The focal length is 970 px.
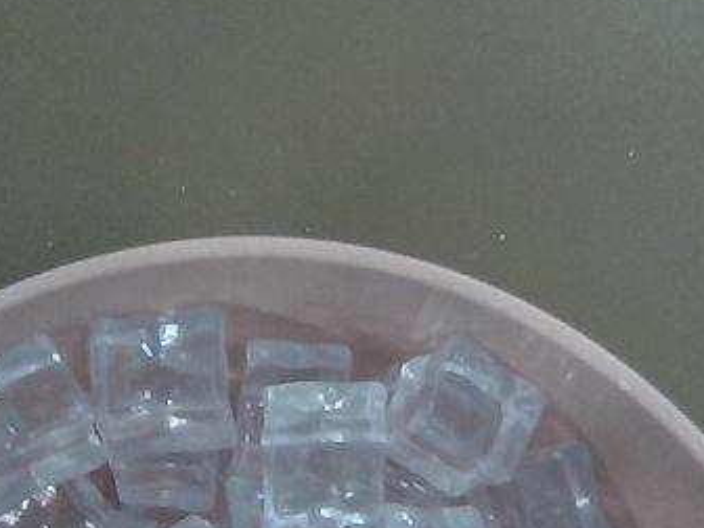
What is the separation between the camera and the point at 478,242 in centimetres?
26.3

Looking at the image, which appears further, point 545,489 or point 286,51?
point 286,51

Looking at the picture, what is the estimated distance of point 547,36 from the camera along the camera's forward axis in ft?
0.899

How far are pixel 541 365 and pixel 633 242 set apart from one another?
88 mm

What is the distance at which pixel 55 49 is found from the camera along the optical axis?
0.946ft

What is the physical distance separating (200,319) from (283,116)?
105 millimetres

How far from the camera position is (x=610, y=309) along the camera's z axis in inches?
10.04

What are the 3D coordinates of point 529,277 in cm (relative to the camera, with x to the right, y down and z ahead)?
(4.8, 0.4, 25.9)

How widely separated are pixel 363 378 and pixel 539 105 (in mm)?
114

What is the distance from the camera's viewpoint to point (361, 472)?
0.188 m

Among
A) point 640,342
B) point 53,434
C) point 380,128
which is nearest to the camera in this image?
point 53,434

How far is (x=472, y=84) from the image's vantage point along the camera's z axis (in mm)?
273

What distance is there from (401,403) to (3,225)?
0.470 ft

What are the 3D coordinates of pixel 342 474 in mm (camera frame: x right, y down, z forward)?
(-2, 41, 188)

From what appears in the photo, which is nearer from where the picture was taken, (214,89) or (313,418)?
(313,418)

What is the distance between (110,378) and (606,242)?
13.8cm

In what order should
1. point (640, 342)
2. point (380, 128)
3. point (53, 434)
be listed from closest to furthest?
point (53, 434), point (640, 342), point (380, 128)

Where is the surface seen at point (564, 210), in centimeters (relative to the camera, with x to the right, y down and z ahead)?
(5.8, -1.5, 26.2)

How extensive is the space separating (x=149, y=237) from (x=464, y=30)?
0.347ft

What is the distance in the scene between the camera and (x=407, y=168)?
0.884ft

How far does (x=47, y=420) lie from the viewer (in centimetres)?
18.7

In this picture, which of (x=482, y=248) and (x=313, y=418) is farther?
(x=482, y=248)

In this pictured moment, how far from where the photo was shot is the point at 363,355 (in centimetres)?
19.0
